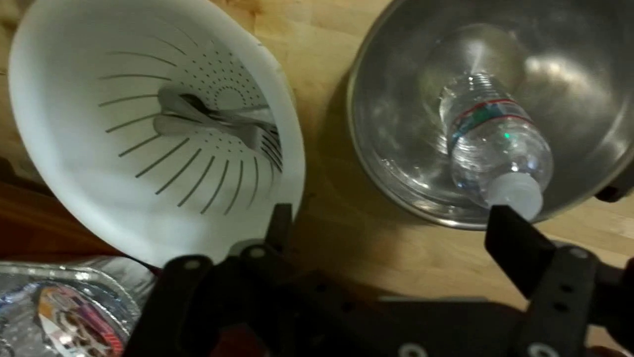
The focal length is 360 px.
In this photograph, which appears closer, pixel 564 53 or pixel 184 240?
pixel 564 53

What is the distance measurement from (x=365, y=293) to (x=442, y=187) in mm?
244

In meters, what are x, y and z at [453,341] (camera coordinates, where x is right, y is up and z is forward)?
(0.030, -0.036, 0.082)

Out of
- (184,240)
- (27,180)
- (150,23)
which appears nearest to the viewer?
(150,23)

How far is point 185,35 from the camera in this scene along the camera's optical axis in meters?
0.356

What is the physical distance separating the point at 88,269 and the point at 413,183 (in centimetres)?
37.8

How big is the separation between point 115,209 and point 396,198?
0.945 ft

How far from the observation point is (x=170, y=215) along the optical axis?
398 millimetres

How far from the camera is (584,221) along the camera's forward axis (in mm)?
407

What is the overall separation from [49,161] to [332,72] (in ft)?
0.960

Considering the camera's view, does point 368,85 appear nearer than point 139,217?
Yes

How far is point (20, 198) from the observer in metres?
0.517

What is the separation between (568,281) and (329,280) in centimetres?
6.2

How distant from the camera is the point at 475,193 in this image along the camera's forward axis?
244mm

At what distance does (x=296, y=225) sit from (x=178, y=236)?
163 mm

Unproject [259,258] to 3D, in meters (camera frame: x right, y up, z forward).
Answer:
(-0.018, -0.024, 0.111)

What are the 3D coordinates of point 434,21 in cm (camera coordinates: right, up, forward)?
(10.5, 14.4, 33.0)

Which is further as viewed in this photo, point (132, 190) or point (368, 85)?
point (132, 190)

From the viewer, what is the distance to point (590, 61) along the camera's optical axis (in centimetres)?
28.6

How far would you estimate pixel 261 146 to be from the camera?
1.148ft

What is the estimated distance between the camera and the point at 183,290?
0.096 m

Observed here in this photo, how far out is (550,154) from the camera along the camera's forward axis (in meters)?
0.233

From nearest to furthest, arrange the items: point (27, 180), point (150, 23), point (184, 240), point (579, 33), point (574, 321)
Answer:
point (574, 321) < point (579, 33) < point (150, 23) < point (184, 240) < point (27, 180)
